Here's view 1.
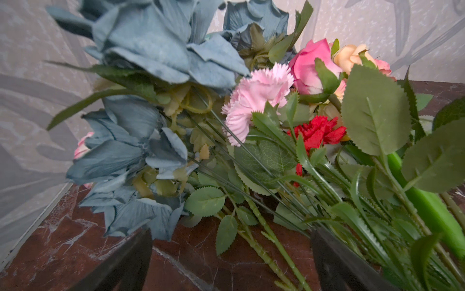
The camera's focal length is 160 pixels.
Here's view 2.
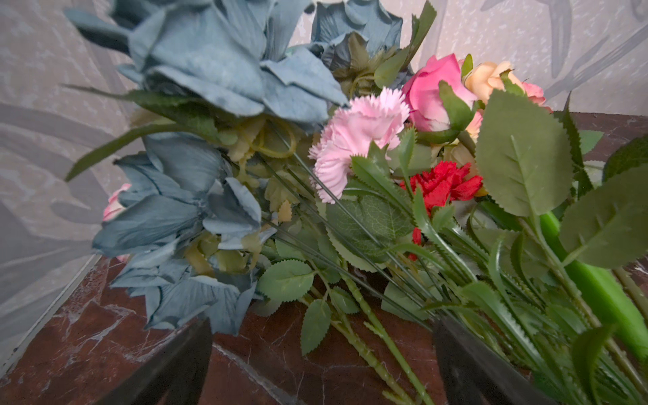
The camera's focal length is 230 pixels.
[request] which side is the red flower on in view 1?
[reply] Right
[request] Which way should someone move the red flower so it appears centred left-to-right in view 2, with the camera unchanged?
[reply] Left
